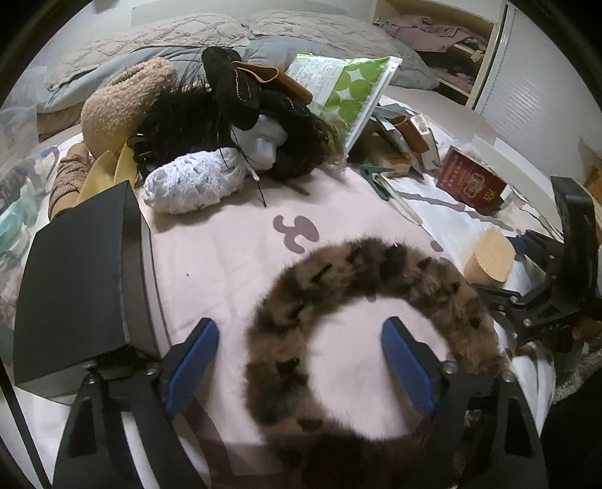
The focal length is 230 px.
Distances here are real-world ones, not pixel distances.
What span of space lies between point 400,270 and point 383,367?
0.054m

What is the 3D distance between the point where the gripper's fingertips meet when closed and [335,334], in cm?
2.5

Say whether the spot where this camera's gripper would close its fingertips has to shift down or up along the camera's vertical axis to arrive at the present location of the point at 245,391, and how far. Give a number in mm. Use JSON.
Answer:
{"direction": "down", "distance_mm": 28}

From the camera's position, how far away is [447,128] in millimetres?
435

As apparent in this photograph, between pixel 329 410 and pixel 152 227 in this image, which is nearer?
pixel 329 410

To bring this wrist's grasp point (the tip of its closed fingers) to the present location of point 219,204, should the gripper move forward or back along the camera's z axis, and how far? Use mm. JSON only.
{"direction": "forward", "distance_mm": 37}

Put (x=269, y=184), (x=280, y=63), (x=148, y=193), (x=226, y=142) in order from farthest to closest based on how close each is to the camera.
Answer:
(x=280, y=63)
(x=269, y=184)
(x=226, y=142)
(x=148, y=193)

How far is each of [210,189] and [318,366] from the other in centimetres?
13.1

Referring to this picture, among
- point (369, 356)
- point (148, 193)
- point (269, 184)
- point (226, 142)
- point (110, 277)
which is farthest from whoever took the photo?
point (269, 184)

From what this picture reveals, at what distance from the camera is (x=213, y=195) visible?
0.500 feet

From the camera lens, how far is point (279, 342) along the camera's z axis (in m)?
0.108

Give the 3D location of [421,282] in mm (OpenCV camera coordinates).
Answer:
(71, 14, 119)

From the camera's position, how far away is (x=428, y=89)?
30.38 inches

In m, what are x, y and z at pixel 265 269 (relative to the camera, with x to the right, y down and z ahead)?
(-0.020, 0.007, 0.137)

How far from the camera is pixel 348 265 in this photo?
119 mm

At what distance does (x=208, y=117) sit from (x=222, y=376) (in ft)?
0.642

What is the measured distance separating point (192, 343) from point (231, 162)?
125 mm

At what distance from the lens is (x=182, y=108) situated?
160 millimetres

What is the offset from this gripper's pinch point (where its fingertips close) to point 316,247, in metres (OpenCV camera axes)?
(0.012, -0.042, 0.022)

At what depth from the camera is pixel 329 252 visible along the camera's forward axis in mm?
122

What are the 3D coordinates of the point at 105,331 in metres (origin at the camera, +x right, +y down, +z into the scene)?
(-0.072, 0.027, 0.060)

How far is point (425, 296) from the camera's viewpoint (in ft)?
0.394

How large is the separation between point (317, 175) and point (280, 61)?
0.633 m

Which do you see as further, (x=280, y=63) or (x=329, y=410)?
(x=280, y=63)

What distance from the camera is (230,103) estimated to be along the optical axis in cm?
12.1

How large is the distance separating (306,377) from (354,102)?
0.767ft
